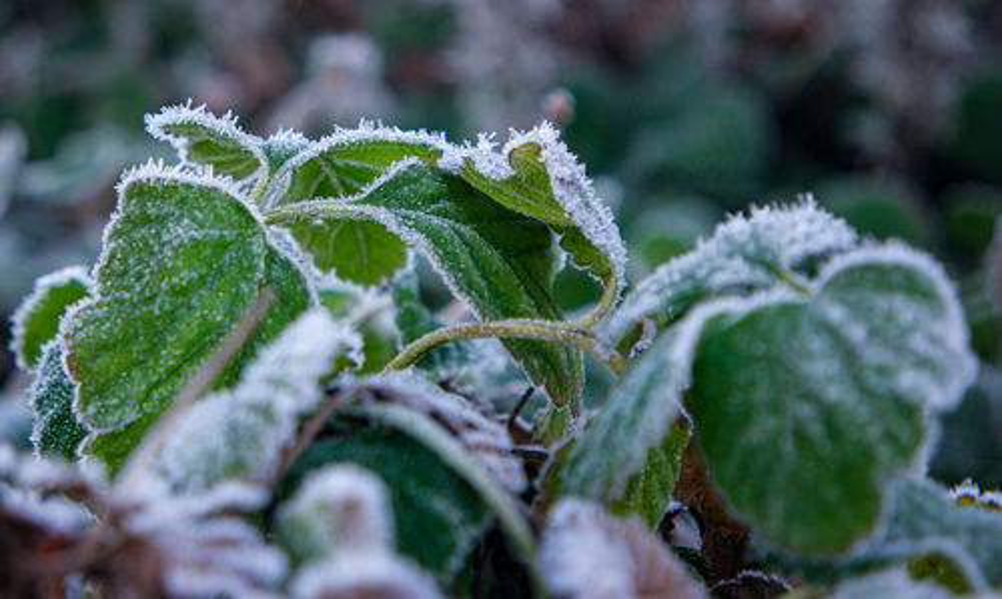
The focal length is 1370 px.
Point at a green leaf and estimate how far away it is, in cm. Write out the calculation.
Location: (826, 395)
Endpoints: (738, 515), (926, 259)
Apparent span = sqrt((926 - 738)**2 + (515 - 259)**2) = 318 px
Real span ~ 4.0 cm
Depth = focal length * real span / apparent span = 1370 * 4.0 / 318 = 17.2 cm
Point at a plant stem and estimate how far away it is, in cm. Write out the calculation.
Location: (510, 333)
Endpoints: (383, 369), (620, 355)
Apparent span = sqrt((620 - 383)**2 + (369 - 355)**2) = 237 px
Real span ~ 3.5 cm
Depth = focal length * real span / apparent span = 1370 * 3.5 / 237 = 20.2 cm
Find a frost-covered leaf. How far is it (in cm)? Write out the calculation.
Location: (473, 257)
Endpoints: (385, 177), (582, 365)
Apparent span = sqrt((582 - 385)**2 + (365 - 177)**2) = 272 px
Real span ~ 4.3 cm
Depth = focal length * real span / apparent span = 1370 * 4.3 / 272 = 21.7 cm
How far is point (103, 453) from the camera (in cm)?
20.5
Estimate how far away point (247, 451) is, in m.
0.166
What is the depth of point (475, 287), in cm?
21.0
